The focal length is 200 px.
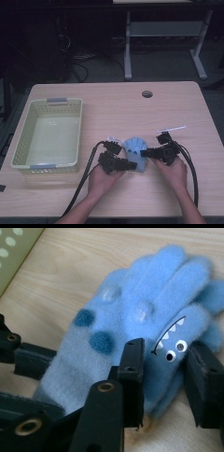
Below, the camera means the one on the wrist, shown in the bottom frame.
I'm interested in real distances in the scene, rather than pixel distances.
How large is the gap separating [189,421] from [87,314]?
84 mm

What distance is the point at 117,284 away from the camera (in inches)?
5.22

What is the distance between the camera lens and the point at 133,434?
4.44 inches

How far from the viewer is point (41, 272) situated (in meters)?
0.232

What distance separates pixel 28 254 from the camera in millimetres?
263

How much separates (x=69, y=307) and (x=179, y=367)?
118mm

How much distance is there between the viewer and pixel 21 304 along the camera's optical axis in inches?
9.10

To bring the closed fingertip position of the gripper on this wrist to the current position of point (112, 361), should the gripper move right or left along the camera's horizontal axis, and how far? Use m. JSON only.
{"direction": "left", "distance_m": 0.026}

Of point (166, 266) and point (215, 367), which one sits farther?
point (166, 266)

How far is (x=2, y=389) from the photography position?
0.651ft

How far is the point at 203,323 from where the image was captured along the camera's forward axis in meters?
0.095

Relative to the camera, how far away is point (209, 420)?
6.7cm

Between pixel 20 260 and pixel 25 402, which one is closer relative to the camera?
pixel 25 402

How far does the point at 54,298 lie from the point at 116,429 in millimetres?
171

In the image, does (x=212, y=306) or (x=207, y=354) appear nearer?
(x=207, y=354)

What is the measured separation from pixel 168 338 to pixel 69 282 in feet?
0.422

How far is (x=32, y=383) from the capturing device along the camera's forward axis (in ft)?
0.582

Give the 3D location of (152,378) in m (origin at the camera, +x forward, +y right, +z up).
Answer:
(0.103, 0.021, -0.020)

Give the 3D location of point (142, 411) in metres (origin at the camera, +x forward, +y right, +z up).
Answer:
(0.077, 0.012, -0.027)

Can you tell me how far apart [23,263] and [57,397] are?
203mm

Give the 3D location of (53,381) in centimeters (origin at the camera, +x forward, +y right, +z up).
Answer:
(12.5, -3.3, -2.4)

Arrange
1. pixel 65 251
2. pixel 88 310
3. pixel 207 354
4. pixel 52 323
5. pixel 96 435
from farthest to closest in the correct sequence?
pixel 65 251 → pixel 52 323 → pixel 88 310 → pixel 207 354 → pixel 96 435

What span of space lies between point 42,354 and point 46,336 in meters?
0.054

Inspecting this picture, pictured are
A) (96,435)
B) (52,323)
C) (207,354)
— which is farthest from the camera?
(52,323)

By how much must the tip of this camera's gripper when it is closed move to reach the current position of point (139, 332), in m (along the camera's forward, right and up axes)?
(0.003, -0.011, 0.010)

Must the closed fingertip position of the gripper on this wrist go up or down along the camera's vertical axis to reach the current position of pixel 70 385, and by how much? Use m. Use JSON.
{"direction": "down", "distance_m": 0.019}

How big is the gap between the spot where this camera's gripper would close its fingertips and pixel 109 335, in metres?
0.031
